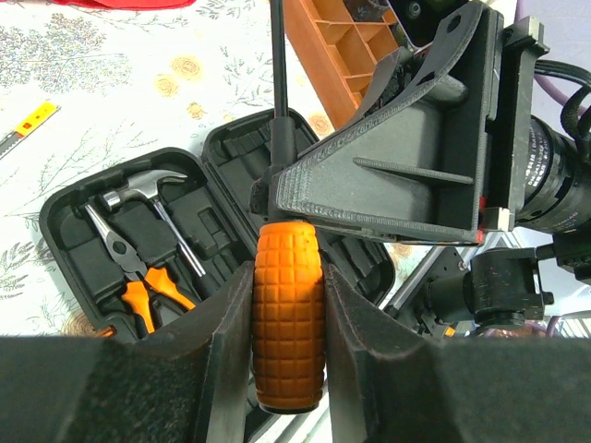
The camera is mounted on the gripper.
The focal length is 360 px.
### If the arm drove the camera straight at either of the long screwdriver @ column 288, row 306 or the hammer @ column 140, row 186 at the same speed, which would leave less time to stop before impact?
[A] the hammer [B] the long screwdriver
B

### Sorting items by how far they are from the camera, farthest first, does the long screwdriver @ column 288, row 306 come after the hammer @ column 140, row 186?
[A] yes [B] no
A

### After rotating the image 360 degrees, is the hammer @ column 140, row 186 on the left or right of the long screwdriver @ column 288, row 306?
[A] left [B] right
A

### For someone facing the lens head-on, which arm, left or right, could reach the hammer @ column 140, row 186 without crossing their body?
[A] left [B] right
B

